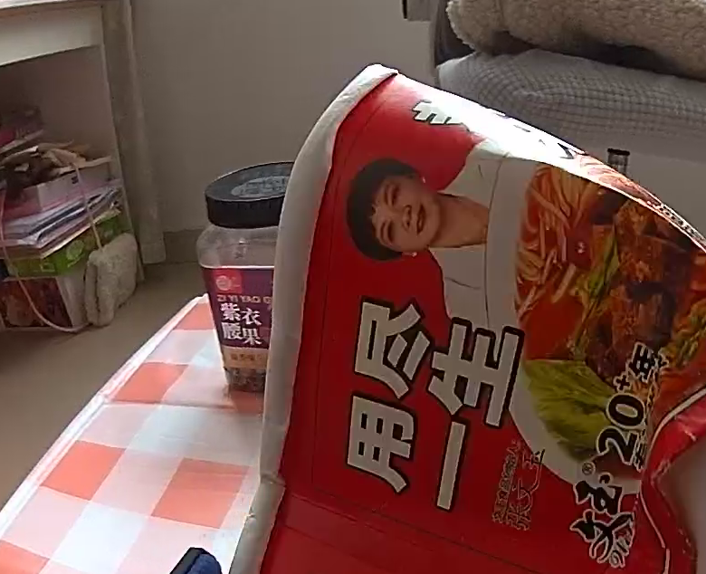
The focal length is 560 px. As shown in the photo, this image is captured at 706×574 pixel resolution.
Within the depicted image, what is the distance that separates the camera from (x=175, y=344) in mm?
536

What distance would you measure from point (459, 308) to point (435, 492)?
0.028m

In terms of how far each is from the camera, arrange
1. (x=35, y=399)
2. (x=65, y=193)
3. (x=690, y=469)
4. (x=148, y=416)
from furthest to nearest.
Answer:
(x=65, y=193)
(x=35, y=399)
(x=148, y=416)
(x=690, y=469)

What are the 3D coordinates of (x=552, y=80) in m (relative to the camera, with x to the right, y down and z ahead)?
(0.156, -0.178, 0.421)

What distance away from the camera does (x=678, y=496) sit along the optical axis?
6.4 cm

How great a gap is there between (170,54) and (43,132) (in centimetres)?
37.8

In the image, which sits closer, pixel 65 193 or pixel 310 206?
pixel 310 206

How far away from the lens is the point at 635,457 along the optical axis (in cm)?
6.8

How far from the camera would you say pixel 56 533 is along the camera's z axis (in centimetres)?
32.2

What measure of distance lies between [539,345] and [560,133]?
0.412 metres

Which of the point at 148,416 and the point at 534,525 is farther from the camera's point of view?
the point at 148,416

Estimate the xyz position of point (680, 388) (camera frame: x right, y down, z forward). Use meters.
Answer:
(0.045, 0.012, 0.066)

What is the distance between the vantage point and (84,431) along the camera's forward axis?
424 millimetres

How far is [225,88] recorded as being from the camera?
49.22 inches

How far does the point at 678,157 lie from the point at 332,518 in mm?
495

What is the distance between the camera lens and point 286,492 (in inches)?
3.40

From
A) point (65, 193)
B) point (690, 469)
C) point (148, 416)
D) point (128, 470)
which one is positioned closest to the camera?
point (690, 469)

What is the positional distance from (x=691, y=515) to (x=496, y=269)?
0.150 feet

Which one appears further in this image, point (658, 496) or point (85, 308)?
point (85, 308)

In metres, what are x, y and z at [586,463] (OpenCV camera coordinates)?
(0.033, 0.024, 0.071)

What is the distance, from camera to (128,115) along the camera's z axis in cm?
122.1

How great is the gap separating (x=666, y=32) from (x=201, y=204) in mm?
1180

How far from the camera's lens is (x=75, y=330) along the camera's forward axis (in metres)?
1.195
